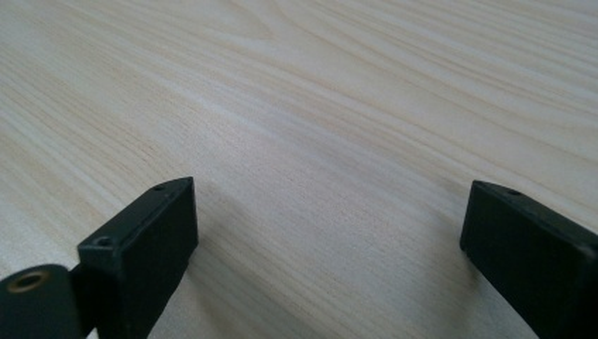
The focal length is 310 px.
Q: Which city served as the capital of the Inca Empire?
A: Cusco
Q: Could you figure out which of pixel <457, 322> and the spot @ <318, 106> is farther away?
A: the spot @ <318, 106>
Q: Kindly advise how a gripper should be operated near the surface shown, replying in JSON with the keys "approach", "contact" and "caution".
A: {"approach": "Lower the gripper slowly towards the surface.", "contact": "Touch the surface only lightly, if at all.", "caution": "Avoid pressing or dragging the fingers, as this could scratch the surface."}
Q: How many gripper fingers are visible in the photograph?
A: Two gripper fingers are visible.
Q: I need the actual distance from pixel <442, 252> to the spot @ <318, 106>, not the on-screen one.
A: roughly 7.2 cm
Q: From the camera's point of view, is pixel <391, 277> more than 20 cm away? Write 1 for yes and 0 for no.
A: 0
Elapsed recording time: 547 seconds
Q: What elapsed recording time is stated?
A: 547 seconds
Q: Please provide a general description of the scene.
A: The photograph shows a pale surface with a wood-grain pattern, viewed at close range. Dark gripper fingers enter the view from the lower left and lower right. Nothing is resting on the visible part of the surface between them.
